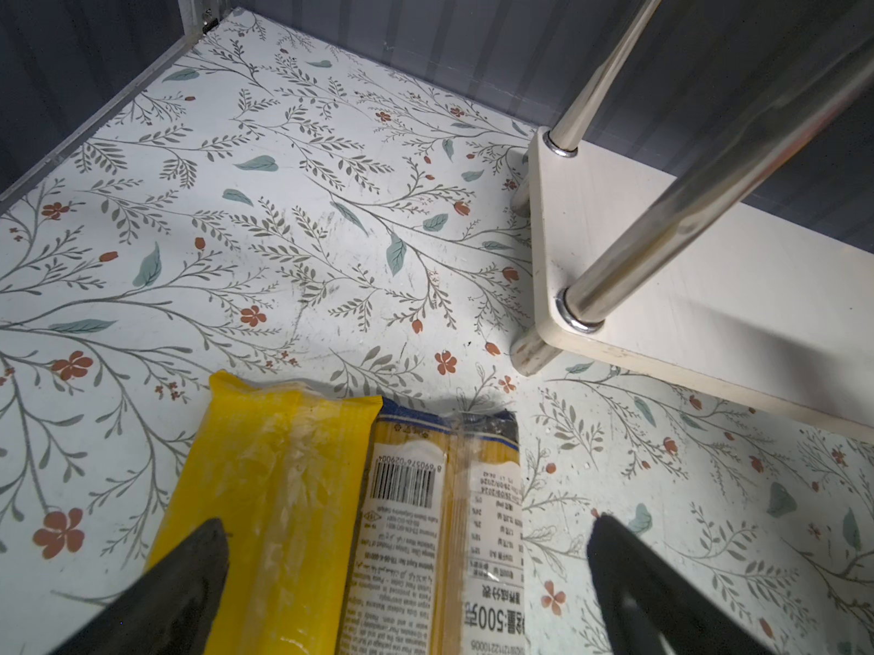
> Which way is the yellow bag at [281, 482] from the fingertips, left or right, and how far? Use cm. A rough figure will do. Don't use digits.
left by six centimetres
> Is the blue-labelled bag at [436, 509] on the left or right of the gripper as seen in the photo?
right
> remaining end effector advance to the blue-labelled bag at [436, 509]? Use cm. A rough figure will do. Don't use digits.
six centimetres
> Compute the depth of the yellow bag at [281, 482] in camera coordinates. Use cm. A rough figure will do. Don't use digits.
seventeen centimetres
